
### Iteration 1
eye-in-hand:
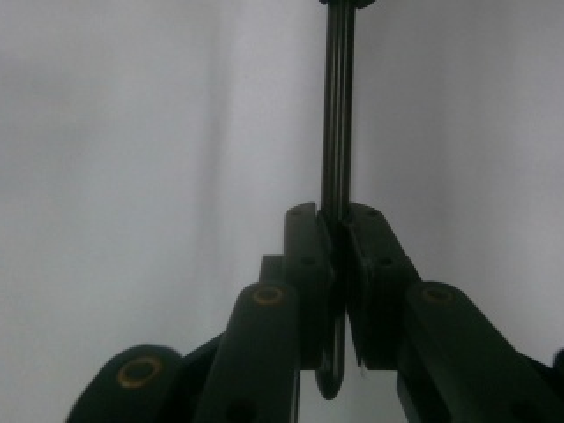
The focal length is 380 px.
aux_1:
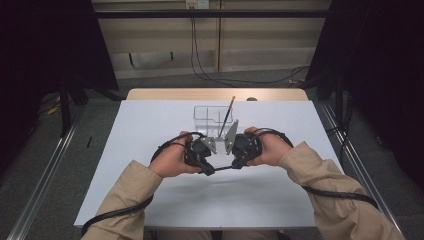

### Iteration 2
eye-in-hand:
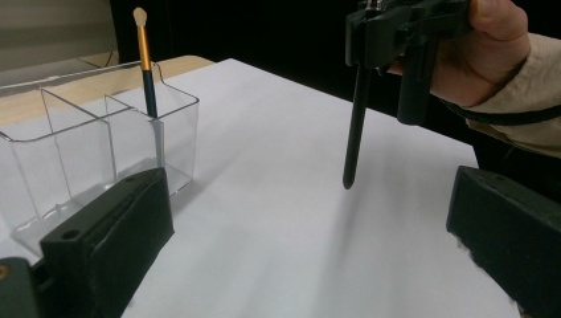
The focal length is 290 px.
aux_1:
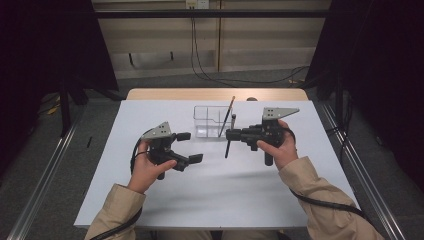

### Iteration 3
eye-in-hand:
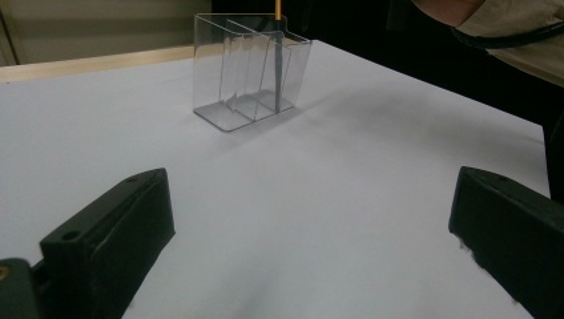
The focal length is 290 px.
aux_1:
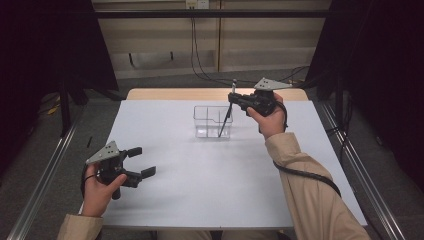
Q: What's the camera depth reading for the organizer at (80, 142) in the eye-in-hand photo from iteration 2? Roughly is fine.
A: About 0.15 meters from the camera.
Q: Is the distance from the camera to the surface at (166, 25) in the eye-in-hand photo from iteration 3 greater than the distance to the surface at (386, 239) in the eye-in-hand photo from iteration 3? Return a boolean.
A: true
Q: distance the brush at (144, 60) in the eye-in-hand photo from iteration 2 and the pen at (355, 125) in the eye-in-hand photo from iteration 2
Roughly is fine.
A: I get 0.18 meters.
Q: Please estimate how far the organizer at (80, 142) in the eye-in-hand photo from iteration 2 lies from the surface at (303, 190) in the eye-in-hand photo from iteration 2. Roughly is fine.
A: roughly 0.21 meters
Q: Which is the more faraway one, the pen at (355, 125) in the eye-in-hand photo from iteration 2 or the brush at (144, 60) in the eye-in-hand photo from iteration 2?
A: The brush is more distant.
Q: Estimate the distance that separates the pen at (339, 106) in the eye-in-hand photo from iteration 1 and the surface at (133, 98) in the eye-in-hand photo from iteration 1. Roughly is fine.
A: It's about 0.10 meters.
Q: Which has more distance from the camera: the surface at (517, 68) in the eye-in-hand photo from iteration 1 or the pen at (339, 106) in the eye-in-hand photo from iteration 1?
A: Looks like the surface at (517, 68) in the eye-in-hand photo from iteration 1.
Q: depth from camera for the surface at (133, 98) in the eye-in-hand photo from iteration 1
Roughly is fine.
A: 0.16 meters from the camera.
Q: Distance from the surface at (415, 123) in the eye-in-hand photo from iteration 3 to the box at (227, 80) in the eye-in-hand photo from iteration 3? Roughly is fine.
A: Roughly 0.29 meters in a straight line.
